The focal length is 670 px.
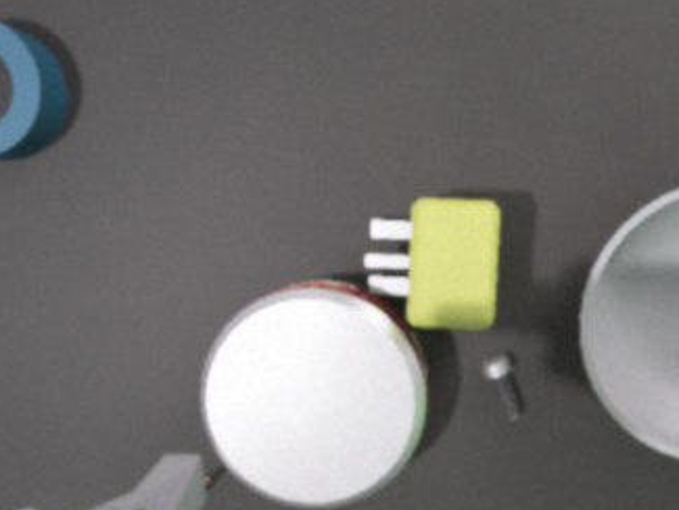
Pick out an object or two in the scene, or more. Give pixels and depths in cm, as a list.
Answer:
- bolt (502, 383): 26.2 cm
- can (314, 393): 24.6 cm
- charger (443, 262): 23.1 cm

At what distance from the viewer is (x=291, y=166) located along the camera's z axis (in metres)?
0.28

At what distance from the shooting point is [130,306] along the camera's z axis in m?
0.29

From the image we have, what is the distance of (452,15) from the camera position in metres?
0.26

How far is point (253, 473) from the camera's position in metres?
0.25

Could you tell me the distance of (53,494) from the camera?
0.30 metres

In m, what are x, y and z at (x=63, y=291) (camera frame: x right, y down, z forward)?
(-0.114, 0.016, 0.294)

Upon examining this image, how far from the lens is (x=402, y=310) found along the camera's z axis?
0.900 feet

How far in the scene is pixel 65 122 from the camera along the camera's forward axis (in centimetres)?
28.9

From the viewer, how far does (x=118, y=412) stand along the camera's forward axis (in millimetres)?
295
